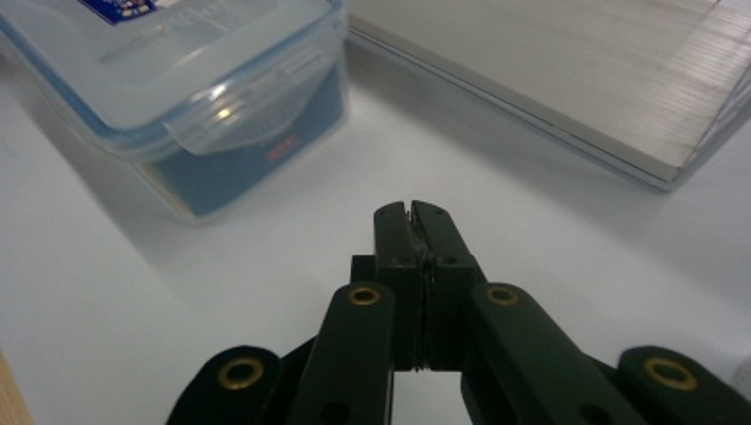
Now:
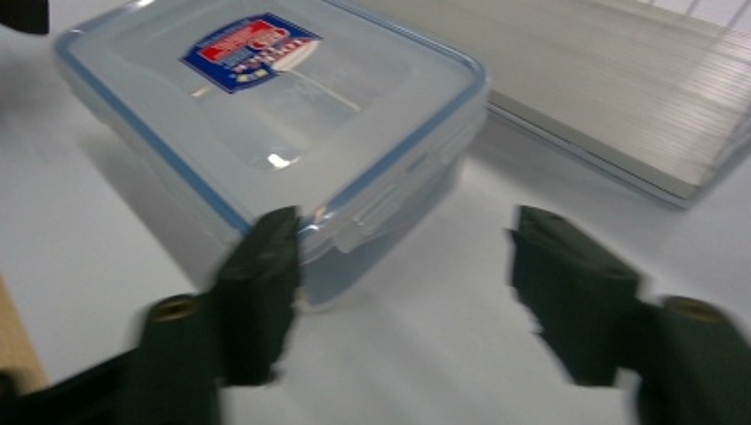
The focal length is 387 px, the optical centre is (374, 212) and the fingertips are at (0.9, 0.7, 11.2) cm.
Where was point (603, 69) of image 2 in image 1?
[588, 49]
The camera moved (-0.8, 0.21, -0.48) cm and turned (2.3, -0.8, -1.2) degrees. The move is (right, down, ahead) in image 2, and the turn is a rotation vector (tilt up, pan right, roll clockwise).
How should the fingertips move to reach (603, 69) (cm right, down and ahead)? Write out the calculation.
Same point in image 1: (588, 49)
Lens distortion: small
With the camera's turn undone = (588, 49) rotated by (-2.3, 0.8, 1.2) degrees = (595, 70)
Shift in x = 595 - 603 = -8 px, too small to triangulate
Estimated depth ≈ 23.7 cm
Right of the camera = (x - centre x) · depth / focal length = (603 - 374) · 23.7 / 387 = 14.0 cm
Down from the camera = (y - centre y) · depth / focal length = (69 - 212) · 23.7 / 387 = -8.8 cm
Offset = (right, down, depth) - fingertips = (14.0, -8.8, 23.7) - (0.9, 0.7, 11.2) = (13.1, -9.5, 12.5) cm
Would closing now pinch that exact spot? no
